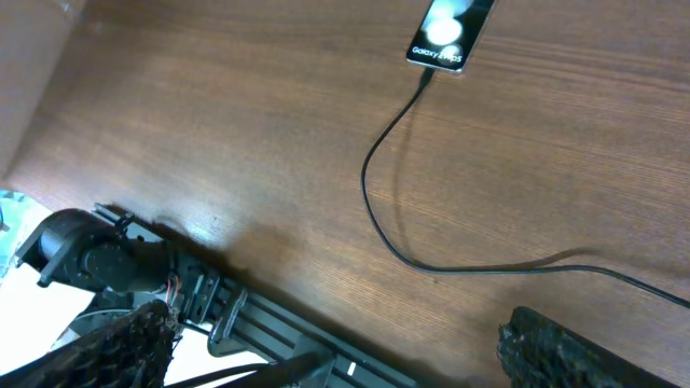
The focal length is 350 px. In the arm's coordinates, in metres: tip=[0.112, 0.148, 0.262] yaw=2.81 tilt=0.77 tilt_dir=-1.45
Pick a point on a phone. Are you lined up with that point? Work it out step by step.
Phone: pixel (446, 37)
Going straight down, the gripper lands at: (453, 294)
Offset right in the image ≈ 0.013 m
Offset up in the image ≈ 0.284 m
Image right, in the arm's axes = (cos(yaw), sin(yaw)) = (cos(2.81), sin(2.81)) = (-0.946, 0.326)
Image up, in the arm's axes = (-sin(yaw), cos(yaw)) = (-0.326, -0.946)
Move = offset right × image right + offset up × image up = 0.013 × (-0.946, 0.326) + 0.284 × (-0.326, -0.946) = (-0.105, -0.264) m
Target = tip + move = (0.112, 0.148) + (-0.105, -0.264) = (0.007, -0.116) m
Distance to move = √((-0.105)² + (-0.264)²) = 0.284 m
Lined up (within 0.02 m)? 0.284 ≥ 0.02, so no
